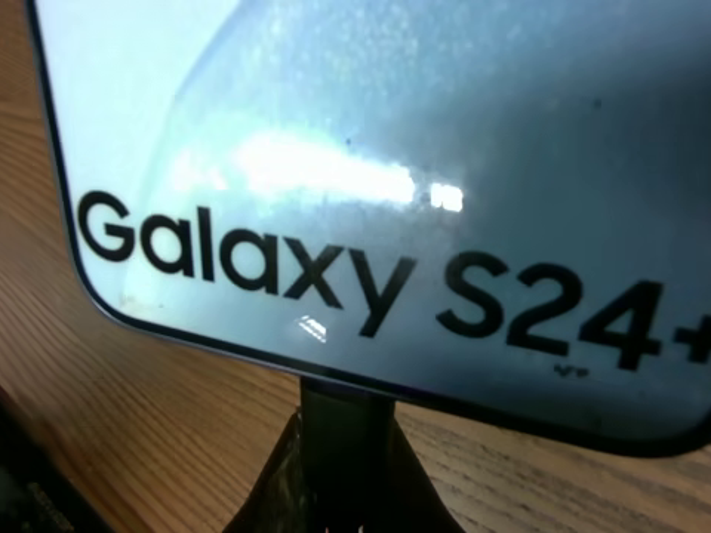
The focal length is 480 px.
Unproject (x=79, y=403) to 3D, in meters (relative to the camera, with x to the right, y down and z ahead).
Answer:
(-0.180, 0.089, 0.312)

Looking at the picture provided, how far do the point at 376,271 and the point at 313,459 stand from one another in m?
0.031

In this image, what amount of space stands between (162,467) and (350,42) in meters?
0.288

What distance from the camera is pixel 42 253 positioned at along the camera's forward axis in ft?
1.141

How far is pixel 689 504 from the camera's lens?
0.163 meters

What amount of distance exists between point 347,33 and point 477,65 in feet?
0.040

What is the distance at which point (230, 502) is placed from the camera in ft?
0.818

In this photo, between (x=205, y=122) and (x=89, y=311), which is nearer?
(x=205, y=122)

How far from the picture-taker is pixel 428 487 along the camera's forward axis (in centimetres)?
6.6

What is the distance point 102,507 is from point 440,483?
0.218 metres

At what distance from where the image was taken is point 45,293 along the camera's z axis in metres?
0.341

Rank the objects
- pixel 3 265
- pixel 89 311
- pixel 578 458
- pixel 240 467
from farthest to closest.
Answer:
pixel 3 265
pixel 89 311
pixel 240 467
pixel 578 458

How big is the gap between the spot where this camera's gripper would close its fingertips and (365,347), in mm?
48

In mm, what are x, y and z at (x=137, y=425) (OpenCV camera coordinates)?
(-130, 95, 287)

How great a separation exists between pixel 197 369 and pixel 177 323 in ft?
0.733

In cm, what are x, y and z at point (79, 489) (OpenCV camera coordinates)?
(-17.5, 14.1, 30.4)

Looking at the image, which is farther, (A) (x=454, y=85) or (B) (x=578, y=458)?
(B) (x=578, y=458)

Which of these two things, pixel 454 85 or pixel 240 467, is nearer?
pixel 454 85

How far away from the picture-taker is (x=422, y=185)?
0.153 ft

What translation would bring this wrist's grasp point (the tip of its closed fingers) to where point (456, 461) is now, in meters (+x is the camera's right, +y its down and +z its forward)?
(0.042, 0.047, 0.105)

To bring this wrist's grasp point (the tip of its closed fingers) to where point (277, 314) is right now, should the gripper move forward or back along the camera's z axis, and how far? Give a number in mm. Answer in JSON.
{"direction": "back", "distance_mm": 39}

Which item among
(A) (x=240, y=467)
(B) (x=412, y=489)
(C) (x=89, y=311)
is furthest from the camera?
(C) (x=89, y=311)

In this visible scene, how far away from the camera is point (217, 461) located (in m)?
0.256

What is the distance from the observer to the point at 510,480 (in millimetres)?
190

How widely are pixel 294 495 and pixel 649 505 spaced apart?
0.164 m

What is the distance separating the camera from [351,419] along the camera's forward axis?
0.063m

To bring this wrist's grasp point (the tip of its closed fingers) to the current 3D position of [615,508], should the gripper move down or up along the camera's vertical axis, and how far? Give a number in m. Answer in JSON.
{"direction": "down", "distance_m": 0.054}
